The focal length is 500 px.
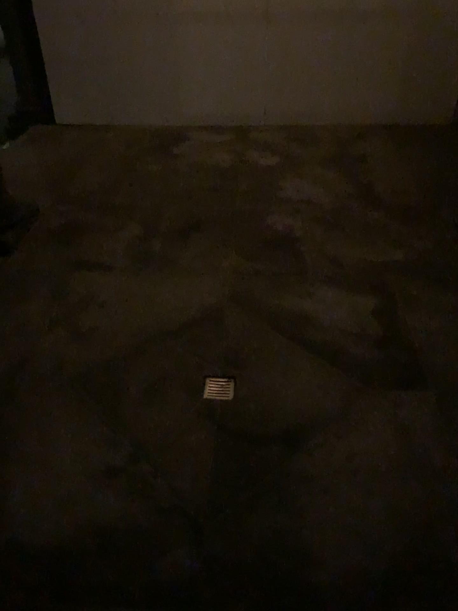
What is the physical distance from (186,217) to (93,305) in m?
1.24

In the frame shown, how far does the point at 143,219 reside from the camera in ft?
12.6

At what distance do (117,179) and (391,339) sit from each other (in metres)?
2.93

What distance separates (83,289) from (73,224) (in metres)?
0.91

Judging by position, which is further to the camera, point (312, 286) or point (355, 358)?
point (312, 286)

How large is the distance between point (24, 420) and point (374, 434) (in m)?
1.52

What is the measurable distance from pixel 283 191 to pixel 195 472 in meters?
2.82

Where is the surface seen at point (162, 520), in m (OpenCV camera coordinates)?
(-0.24, 0.80, 1.82)

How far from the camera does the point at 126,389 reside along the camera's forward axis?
2.37 meters

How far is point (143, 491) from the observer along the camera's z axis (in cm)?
191

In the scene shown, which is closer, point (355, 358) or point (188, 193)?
point (355, 358)

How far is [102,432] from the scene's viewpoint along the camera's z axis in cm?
216

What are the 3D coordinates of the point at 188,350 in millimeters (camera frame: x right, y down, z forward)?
(-203, 267, 2594)

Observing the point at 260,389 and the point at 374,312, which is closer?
the point at 260,389

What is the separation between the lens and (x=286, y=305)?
9.54 ft

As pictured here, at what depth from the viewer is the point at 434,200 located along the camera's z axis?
403cm

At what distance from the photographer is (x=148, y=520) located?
1.82m

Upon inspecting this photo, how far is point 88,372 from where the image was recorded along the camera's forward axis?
247 centimetres

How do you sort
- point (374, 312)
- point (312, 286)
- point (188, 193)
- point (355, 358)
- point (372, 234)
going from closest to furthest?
point (355, 358) → point (374, 312) → point (312, 286) → point (372, 234) → point (188, 193)

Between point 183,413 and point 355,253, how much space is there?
175 cm

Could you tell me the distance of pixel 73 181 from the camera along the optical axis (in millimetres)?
4477

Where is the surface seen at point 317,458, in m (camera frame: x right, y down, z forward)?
(0.36, 0.64, 2.04)

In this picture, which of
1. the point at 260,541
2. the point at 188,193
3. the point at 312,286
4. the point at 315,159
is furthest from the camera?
the point at 315,159
